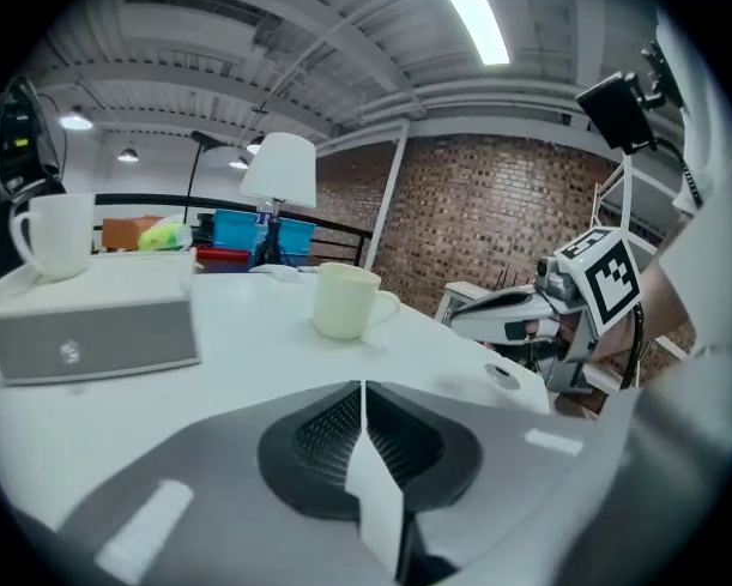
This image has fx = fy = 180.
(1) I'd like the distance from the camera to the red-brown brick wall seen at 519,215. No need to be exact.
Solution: about 1.3 meters
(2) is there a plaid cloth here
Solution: no
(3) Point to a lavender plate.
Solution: No lavender plate in view, so I can't say.
